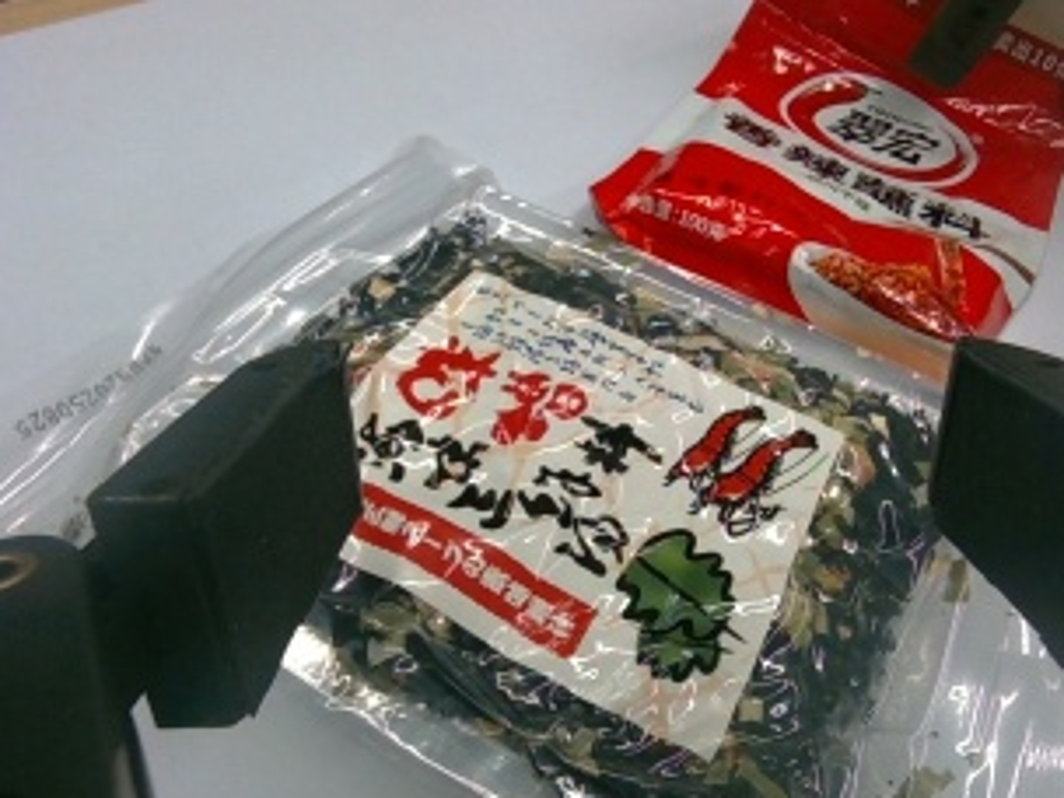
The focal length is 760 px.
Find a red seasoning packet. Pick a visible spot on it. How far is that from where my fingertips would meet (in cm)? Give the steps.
Where the fingertips would meet: pixel (632, 387), depth ≈ 10.8 cm
Red seasoning packet: pixel (838, 183), depth ≈ 29.3 cm
Ahead = object depth - fingertip depth = 29.3 - 10.8 = 18.5 cm
Right of the fingertips ≈ 8.8 cm
Down from the fingertips ≈ -8.7 cm
Distance = √(ahead² + right² + down²) = √(18.5² + 8.8² + (-8.7)²) = 22.3 cm
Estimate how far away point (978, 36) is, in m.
0.297
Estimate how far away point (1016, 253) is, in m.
0.283
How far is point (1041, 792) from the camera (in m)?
0.158
